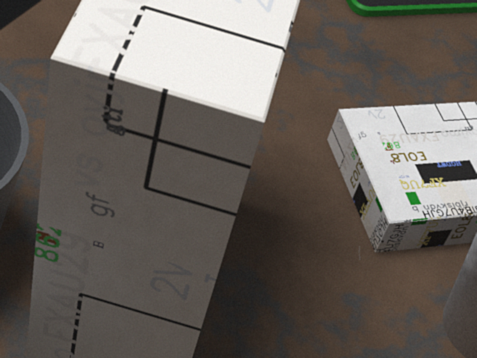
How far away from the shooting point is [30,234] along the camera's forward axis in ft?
1.596

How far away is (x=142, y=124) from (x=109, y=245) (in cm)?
5.6

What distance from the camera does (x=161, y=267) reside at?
322 mm

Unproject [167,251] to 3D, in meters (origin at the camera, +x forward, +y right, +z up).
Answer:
(0.316, -0.022, -0.023)

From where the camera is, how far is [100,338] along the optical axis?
0.358 metres

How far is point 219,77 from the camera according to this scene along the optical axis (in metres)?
0.275

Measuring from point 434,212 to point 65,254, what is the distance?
0.240 metres

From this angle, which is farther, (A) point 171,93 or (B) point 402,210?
(B) point 402,210

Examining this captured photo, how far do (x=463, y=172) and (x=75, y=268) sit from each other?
0.269 m

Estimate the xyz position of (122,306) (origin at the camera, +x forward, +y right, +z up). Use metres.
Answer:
(0.342, -0.039, -0.043)

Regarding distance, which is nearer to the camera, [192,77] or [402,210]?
[192,77]

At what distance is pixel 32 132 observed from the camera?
53.0cm

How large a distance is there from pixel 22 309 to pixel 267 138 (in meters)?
0.173

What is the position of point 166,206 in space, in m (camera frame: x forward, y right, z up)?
(0.301, -0.021, -0.008)

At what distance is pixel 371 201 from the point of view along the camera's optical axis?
520 mm

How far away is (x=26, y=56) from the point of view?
1.856 feet

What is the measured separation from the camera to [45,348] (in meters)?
0.371

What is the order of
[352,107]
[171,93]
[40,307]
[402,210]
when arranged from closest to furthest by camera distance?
[171,93] → [40,307] → [402,210] → [352,107]

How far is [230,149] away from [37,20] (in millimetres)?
339

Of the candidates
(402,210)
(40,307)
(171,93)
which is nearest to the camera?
(171,93)

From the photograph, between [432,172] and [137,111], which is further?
[432,172]

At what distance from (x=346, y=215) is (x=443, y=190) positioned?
0.169 ft

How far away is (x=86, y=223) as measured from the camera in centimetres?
31.4
